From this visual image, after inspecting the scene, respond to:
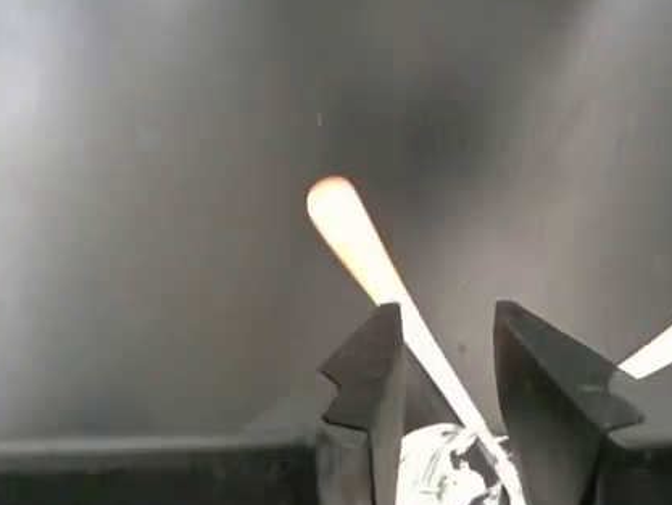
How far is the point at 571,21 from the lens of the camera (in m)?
0.23

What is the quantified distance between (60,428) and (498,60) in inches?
8.87

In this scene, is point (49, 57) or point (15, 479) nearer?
point (15, 479)

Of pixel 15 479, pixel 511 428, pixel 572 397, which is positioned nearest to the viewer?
pixel 15 479

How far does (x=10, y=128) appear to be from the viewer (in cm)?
23.9

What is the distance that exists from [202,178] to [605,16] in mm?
197

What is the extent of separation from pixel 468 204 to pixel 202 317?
0.11m

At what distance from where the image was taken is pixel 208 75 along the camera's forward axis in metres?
0.24

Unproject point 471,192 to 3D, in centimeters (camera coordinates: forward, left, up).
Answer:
(20.8, -5.5, 2.4)

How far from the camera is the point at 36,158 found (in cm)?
23.2

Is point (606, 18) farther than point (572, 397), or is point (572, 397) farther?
point (606, 18)

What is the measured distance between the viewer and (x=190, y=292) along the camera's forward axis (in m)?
0.20

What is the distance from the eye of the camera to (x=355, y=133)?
22.2cm

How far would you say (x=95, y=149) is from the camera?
23.1 cm

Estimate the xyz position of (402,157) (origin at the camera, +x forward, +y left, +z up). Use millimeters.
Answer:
(216, -28, 40)

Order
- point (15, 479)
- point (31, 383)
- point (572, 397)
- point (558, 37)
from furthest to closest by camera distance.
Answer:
point (558, 37) → point (31, 383) → point (572, 397) → point (15, 479)

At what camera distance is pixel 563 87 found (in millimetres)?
220

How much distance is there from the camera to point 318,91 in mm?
231

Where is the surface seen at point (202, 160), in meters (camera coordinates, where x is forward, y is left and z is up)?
(0.225, 0.055, 0.038)

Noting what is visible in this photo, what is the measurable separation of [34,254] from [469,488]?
0.603 ft

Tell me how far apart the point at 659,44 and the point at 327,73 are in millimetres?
153

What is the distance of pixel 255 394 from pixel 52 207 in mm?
114

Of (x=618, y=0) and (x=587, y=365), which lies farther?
(x=618, y=0)
